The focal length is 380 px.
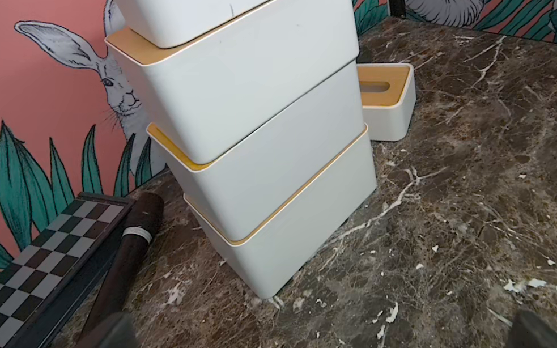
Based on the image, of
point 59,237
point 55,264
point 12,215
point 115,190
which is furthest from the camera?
point 115,190

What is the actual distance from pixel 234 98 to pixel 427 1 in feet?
2.481

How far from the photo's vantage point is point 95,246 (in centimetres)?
55.8

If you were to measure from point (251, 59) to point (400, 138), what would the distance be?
12.99 inches

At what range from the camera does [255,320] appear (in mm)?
444

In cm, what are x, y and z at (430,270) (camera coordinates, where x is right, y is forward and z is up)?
(16.4, 41.1, -9.4)

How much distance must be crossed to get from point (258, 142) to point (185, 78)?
9.2 centimetres

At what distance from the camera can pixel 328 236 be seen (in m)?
0.479

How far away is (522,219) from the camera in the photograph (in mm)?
413

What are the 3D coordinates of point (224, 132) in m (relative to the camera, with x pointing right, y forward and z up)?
(-0.045, 0.330, 0.035)

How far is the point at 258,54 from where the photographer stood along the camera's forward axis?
317 millimetres

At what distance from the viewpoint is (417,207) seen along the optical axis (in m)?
0.471

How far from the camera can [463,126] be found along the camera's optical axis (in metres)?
0.544

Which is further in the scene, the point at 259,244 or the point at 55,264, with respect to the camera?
the point at 55,264

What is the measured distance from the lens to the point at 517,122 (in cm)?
51.3

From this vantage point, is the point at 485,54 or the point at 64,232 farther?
the point at 485,54

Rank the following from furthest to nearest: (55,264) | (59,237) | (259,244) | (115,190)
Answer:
(115,190) → (59,237) → (55,264) → (259,244)

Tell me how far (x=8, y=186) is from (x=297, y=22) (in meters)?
0.528

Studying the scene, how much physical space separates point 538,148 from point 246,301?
16.15 inches

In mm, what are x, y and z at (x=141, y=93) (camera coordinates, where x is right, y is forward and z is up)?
(-123, 356, 71)

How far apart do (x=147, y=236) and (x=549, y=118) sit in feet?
1.906

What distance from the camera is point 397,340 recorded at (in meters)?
0.377
